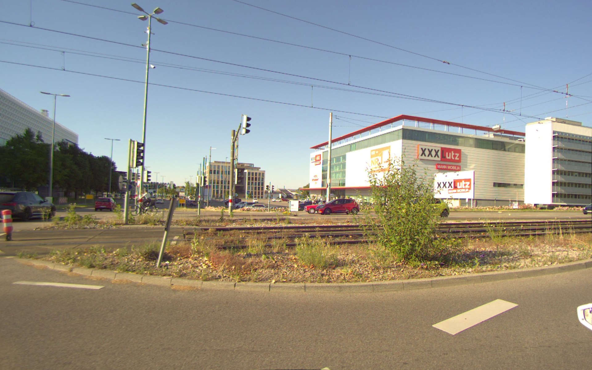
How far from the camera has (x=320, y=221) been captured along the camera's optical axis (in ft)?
53.6

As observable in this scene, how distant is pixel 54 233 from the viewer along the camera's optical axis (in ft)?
31.5

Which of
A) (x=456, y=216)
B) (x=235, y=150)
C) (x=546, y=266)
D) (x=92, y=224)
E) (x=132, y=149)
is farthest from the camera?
(x=235, y=150)

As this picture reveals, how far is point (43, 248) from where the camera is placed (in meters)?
7.21

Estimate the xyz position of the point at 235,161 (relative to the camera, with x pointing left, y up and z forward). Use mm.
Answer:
(4763, 1864, 23094)

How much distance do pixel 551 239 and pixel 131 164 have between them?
1616 centimetres

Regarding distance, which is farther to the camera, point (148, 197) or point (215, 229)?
point (148, 197)

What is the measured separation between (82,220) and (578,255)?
16.0m

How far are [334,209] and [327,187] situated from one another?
11067mm

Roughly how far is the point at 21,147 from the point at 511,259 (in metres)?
82.1

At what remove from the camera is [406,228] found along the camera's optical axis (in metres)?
5.74

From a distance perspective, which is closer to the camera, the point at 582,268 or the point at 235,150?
the point at 582,268

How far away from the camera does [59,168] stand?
217 ft

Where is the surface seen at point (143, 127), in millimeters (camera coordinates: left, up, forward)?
(11159, 4165, 21882)

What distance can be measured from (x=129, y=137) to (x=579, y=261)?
49.2 ft

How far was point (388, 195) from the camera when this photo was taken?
5.75m

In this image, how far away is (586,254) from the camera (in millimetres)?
6646

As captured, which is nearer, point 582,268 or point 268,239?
point 582,268

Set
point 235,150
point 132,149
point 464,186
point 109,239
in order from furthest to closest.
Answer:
point 464,186 > point 235,150 > point 132,149 > point 109,239

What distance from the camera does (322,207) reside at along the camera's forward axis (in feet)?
88.9

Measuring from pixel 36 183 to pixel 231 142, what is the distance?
211ft

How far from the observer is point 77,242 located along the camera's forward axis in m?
8.19

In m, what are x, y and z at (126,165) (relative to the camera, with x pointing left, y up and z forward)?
(7.35, 0.89, 13.02)
